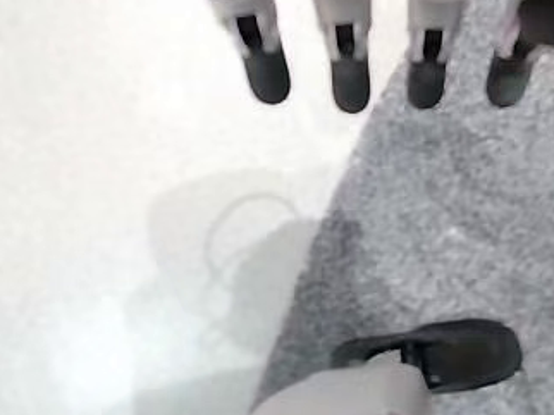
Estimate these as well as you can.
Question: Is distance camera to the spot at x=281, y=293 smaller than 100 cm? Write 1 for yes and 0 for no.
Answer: 1

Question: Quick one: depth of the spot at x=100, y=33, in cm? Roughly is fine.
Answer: 69 cm.

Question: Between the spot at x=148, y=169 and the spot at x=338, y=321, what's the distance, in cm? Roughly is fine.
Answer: 27 cm.

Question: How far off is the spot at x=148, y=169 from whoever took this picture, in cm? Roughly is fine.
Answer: 65 cm.

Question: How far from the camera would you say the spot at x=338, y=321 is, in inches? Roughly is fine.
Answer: 23 in.

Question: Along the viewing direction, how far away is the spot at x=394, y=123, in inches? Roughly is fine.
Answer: 23 in.

